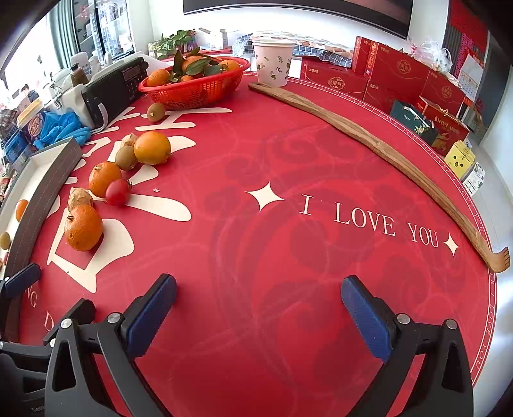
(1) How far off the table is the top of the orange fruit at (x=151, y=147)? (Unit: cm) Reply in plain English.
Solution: Its top is 3.0 centimeters up.
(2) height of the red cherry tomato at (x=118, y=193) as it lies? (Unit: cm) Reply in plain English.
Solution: Its top is 2.0 centimeters up.
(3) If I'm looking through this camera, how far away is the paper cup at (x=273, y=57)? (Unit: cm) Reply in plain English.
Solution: 22.9 centimeters.
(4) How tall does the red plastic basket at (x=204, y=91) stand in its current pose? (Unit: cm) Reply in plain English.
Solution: It stands 4.6 centimeters high.
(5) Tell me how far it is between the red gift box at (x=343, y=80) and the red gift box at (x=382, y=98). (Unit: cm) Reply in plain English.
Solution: Estimated: 28.3 centimeters.
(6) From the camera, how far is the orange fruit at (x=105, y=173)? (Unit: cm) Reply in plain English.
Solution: Around 13.1 centimeters.
